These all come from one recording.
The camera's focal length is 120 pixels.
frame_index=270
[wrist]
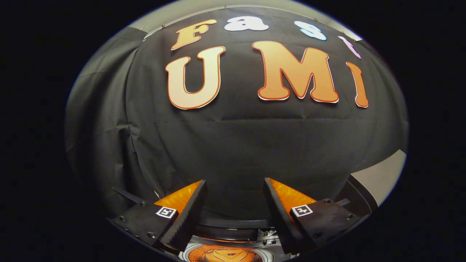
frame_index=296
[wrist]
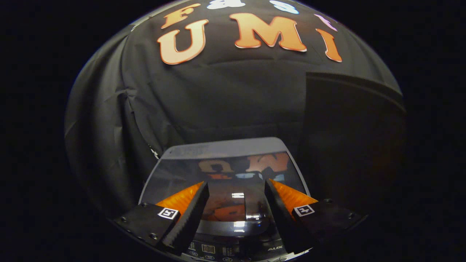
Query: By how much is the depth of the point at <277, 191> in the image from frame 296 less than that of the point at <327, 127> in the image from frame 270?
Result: 12 inches
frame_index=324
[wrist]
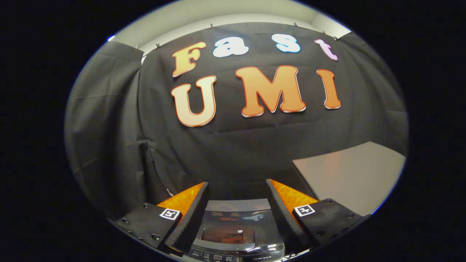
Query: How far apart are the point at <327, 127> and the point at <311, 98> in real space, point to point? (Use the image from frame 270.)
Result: Around 6 inches
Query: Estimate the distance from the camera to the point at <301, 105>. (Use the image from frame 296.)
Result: Around 22 inches
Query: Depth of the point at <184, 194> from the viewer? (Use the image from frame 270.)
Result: Around 4 inches
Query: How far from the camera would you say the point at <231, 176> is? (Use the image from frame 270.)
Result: Around 21 inches
